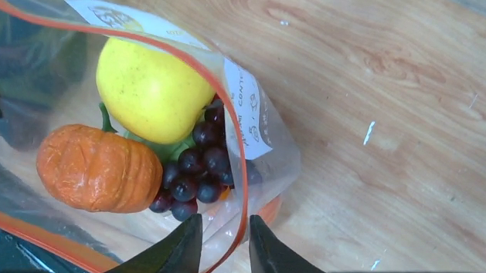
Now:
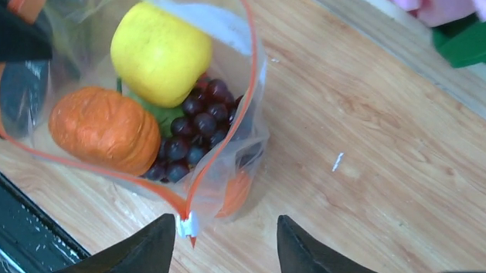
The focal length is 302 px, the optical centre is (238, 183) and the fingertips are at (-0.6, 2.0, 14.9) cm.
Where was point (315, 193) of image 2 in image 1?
[345, 172]
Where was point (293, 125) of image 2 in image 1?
[312, 97]
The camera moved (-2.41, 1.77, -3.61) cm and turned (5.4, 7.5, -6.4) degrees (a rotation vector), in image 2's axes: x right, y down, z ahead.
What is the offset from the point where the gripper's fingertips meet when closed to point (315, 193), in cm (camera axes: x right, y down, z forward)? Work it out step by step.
Match in image 1: (345, 172)
Lens distortion: small
Without the rotation = (345, 172) rotated by (-5.4, -7.5, 6.4) degrees = (301, 210)
Disparity in y = 210 - 193 = 17 px
Pixels from centre = 210 - 183 = 27 px
Depth = (focal length · move down - pixels from centre · move ahead) / disparity = (302 · 1.77 - 27 · (-3.61)) / 17 = (534.54 - (-97.47)) / 17 = 632.01 / 17 = 37.2 cm
Right of the camera = (x - centre x) · depth / focal length = (315 - 238) · 37.2 / 302 = 9.5 cm
Down from the camera = (y - centre y) · depth / focal length = (193 - 183) · 37.2 / 302 = 1.2 cm
From the fingertips = (right, down, depth) - fingertips = (9.5, 1.2, 37.2) - (-0.6, 2.0, 14.9) = (10.1, -0.8, 22.3) cm
If I closed now, would that point be between the fingertips? no
